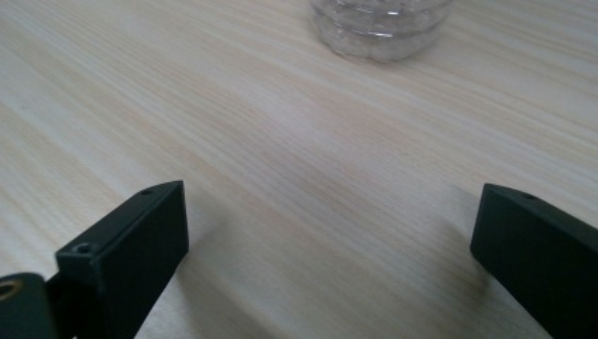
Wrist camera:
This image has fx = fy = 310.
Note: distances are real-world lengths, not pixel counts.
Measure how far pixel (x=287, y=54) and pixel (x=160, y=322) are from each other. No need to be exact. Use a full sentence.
The vector from pixel (x=287, y=54) to pixel (x=160, y=322) has a length of 11 cm.
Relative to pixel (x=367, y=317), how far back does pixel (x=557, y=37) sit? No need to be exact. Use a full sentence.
Along the optical axis, pixel (x=557, y=37) is offset behind pixel (x=367, y=317) by 5 cm.
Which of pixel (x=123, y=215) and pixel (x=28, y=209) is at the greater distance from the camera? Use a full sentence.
Between pixel (x=28, y=209) and pixel (x=123, y=215), the one that lies farther from the camera is pixel (x=28, y=209).
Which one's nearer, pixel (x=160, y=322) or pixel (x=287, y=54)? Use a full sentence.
Looking at pixel (x=160, y=322) and pixel (x=287, y=54), what sits nearer the lens is pixel (x=160, y=322).
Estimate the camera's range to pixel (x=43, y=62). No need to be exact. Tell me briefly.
Pixel (x=43, y=62) is at a depth of 14 cm.
